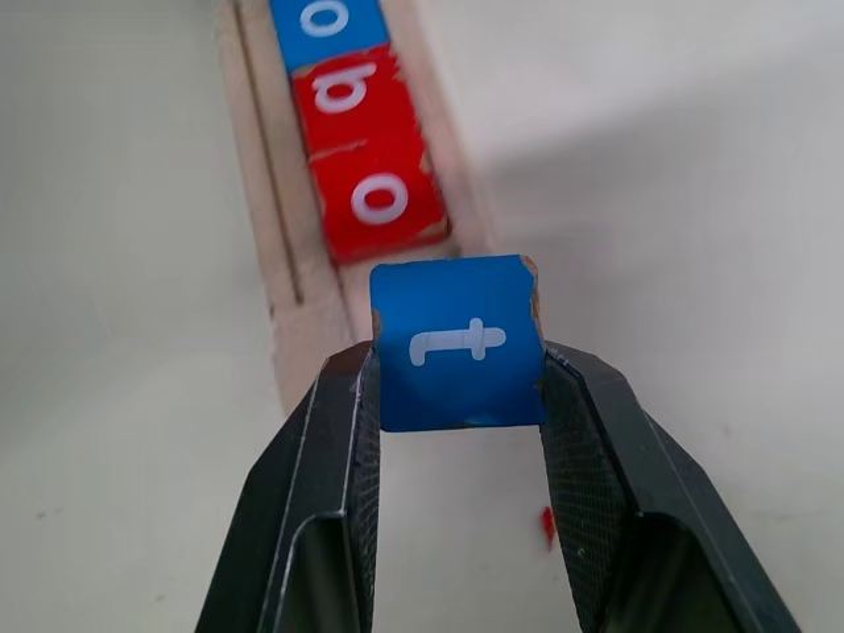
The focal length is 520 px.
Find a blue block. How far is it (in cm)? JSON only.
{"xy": [458, 336], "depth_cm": 9.6}
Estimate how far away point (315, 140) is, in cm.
14.9
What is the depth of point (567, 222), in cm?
15.2
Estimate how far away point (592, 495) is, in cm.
6.8
